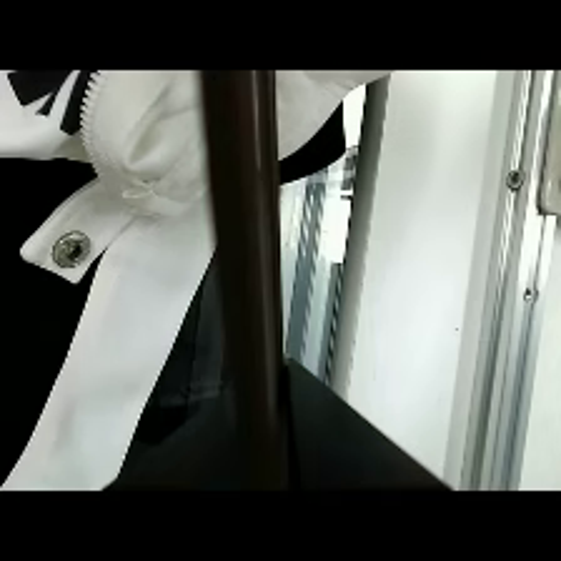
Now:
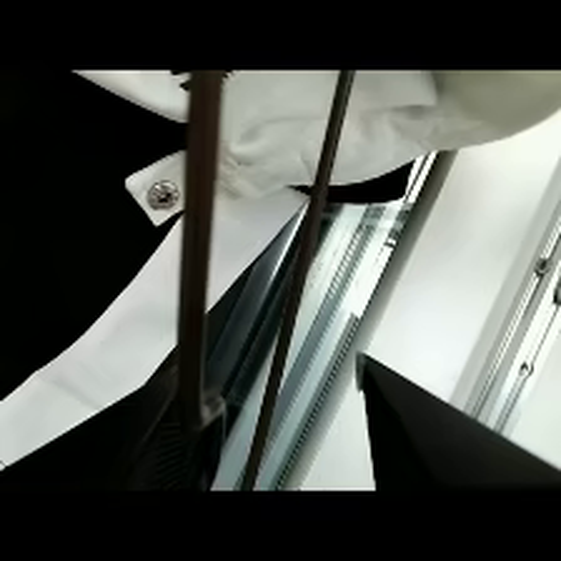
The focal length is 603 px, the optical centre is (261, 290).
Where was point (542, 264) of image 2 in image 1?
[513, 177]
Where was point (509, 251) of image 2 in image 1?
[472, 175]
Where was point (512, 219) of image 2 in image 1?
[463, 139]
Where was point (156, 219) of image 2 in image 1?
[73, 276]
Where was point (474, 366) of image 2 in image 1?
[475, 310]
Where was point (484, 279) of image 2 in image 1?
[455, 214]
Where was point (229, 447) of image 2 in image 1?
hidden
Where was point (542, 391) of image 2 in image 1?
[553, 311]
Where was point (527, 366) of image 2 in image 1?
[530, 292]
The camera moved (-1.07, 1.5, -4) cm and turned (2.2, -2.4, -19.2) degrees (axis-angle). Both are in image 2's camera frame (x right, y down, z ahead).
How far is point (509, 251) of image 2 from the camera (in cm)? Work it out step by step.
Match in image 1: (472, 175)
Lens distortion: small
Without the rotation = (472, 175) rotated by (-2.2, 2.4, 19.2) degrees = (522, 277)
Parallax in y = 277 - 251 = 26 px
Pixels from centre = 277 - 290 = -13 px
Depth = (focal length × move down - pixels from centre × move ahead) / parallax = (603 × 1.5 - (-13) × (-4)) / 26 = (904.5 - 52) / 26 = 852.5 / 26 = 32.8 cm
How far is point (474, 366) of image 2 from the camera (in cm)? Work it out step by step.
Match in image 1: (475, 310)
Lens distortion: small
Without the rotation = (475, 310) rotated by (-2.2, 2.4, 19.2) degrees = (482, 408)
Parallax in y = 408 - 366 = 42 px
Pixels from centre = 408 - 290 = 118 px
Depth = (focal length × move down - pixels from centre × move ahead) / parallax = (603 × 1.5 - 118 × (-4)) / 42 = (904.5 - (-472)) / 42 = 1376.5 / 42 = 32.8 cm
